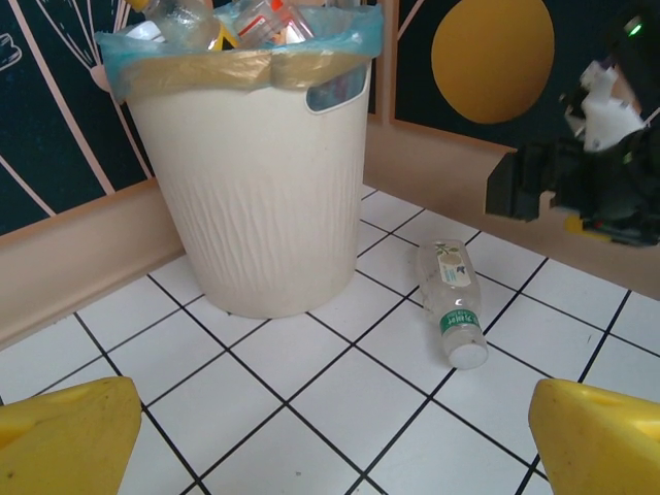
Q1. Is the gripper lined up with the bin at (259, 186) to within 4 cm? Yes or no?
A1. No

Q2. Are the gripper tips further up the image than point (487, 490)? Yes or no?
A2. Yes

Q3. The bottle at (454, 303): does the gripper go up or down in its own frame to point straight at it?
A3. Down

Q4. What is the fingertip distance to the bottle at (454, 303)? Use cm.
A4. Roughly 36.8 cm

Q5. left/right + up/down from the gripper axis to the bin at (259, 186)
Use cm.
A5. Left: 6.5 cm, then down: 3.9 cm

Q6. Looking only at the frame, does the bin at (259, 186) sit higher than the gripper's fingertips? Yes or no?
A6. Yes

